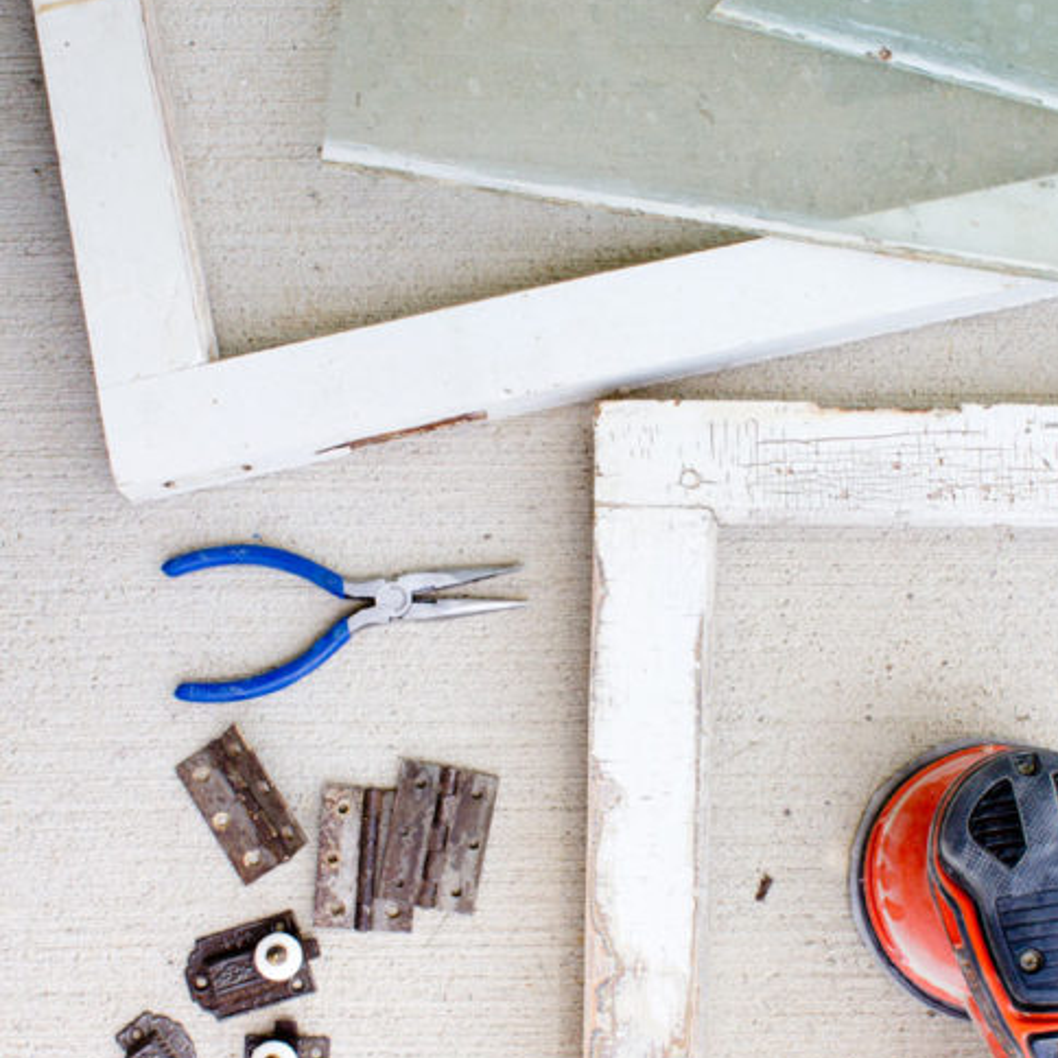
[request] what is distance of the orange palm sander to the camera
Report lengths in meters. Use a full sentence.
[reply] From where the picture was taken, the orange palm sander is about 0.637 m away.
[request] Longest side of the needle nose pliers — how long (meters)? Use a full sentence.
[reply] Judging from the image, the needle nose pliers is about 0.159 m long.
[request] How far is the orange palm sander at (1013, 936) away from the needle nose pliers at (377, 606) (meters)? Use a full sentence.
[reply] Between the orange palm sander at (1013, 936) and the needle nose pliers at (377, 606), the distance is 0.304 m.
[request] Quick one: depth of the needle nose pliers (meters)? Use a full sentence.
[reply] The needle nose pliers sits 0.732 m from the camera.
